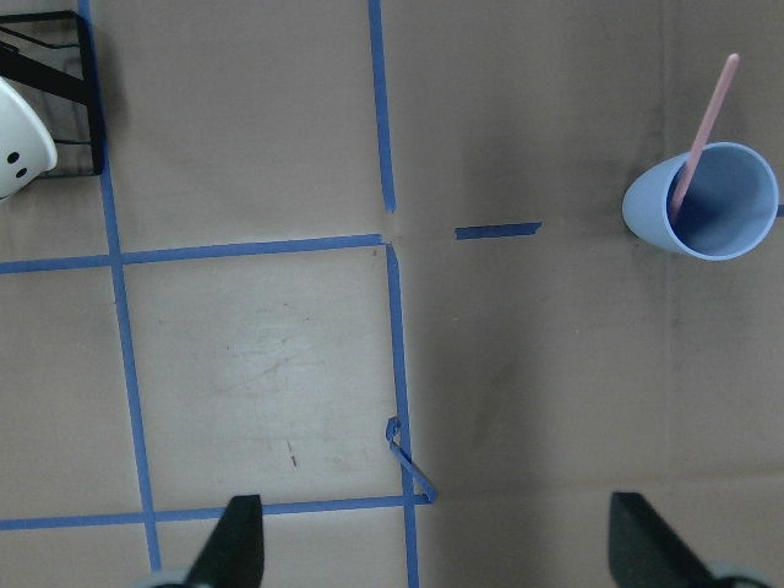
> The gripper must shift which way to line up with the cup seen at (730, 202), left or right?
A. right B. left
A.
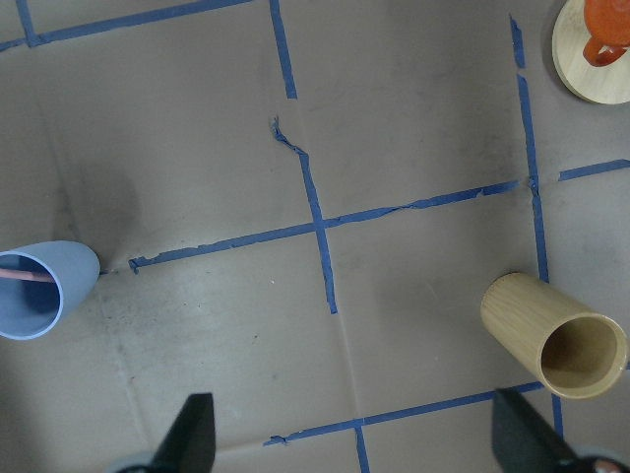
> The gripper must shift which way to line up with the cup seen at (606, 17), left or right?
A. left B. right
B.
